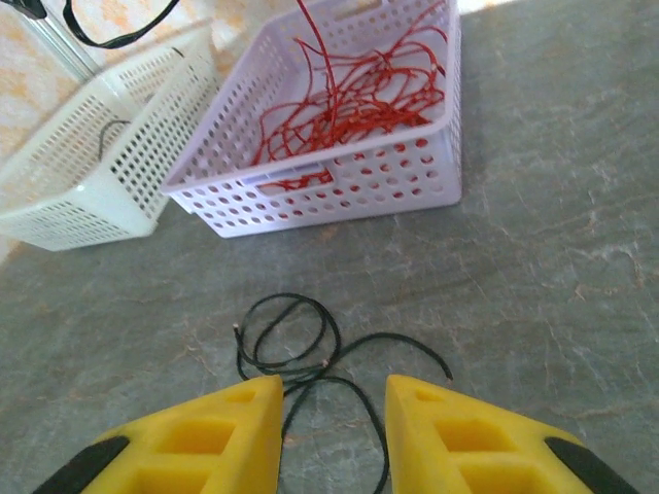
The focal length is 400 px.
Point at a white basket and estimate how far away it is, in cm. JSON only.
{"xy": [65, 200], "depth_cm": 38.2}
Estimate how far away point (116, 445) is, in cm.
6.1
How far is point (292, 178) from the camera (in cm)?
30.1
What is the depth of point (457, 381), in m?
0.229
